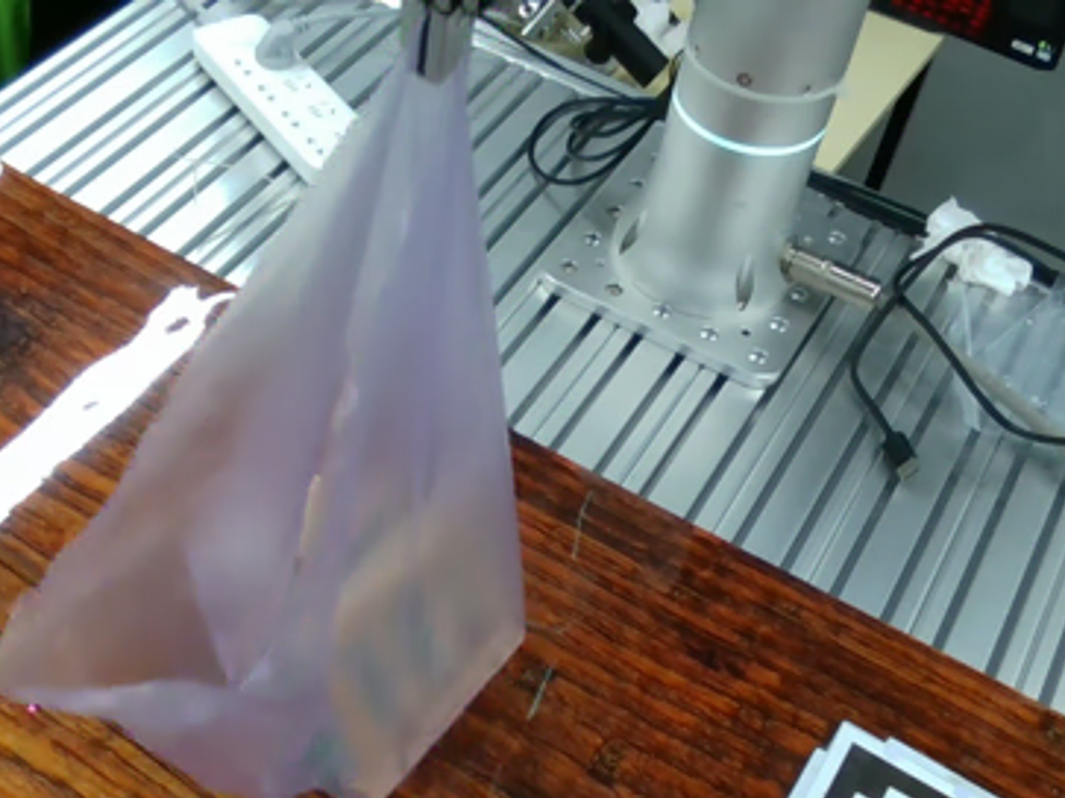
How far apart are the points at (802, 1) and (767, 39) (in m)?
0.036
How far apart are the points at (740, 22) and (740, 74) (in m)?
0.038
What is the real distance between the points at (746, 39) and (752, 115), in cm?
5.9
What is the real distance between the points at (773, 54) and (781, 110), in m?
0.047
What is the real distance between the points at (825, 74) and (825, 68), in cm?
0.6
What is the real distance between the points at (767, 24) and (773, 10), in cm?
1.1
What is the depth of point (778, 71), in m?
0.960
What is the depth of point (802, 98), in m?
0.980
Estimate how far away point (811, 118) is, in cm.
100.1
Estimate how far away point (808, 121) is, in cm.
100.2
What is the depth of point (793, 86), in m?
0.970
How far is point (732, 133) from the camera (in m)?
1.007
